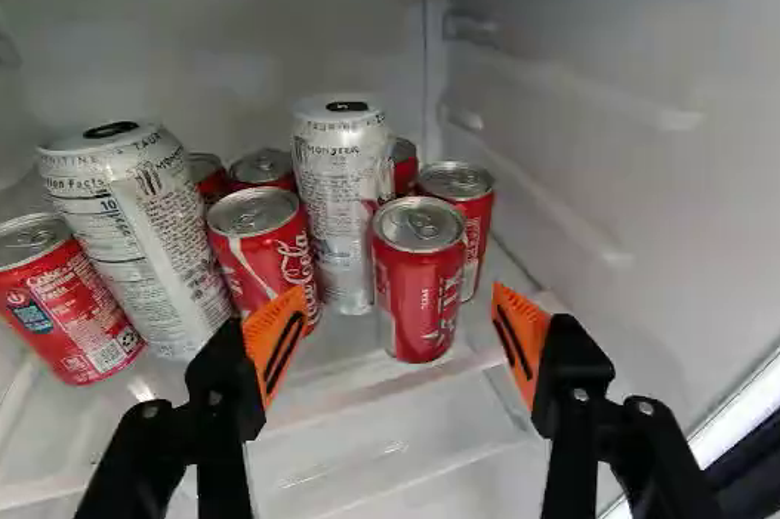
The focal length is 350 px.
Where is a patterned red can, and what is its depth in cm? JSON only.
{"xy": [27, 266], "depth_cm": 18.1}
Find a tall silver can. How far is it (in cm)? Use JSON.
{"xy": [120, 185], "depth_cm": 17.1}
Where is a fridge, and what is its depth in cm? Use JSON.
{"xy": [626, 37], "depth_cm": 18.6}
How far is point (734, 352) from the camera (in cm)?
17.1
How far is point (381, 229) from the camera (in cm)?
20.6
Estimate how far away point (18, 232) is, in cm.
19.9
